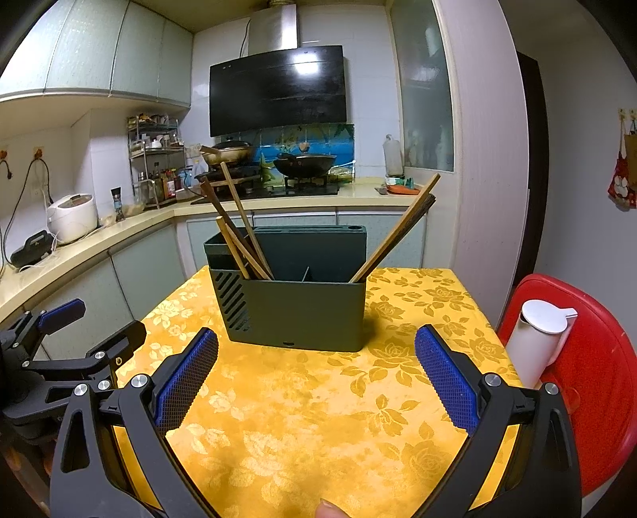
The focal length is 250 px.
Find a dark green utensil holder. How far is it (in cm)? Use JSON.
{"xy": [310, 308], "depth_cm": 30.6}
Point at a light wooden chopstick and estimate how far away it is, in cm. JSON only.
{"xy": [224, 168], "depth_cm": 29.8}
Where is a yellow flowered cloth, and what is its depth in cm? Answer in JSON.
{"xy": [279, 430], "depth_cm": 21.5}
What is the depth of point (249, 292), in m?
0.311
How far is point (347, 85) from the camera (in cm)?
121.2
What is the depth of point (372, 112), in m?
1.265
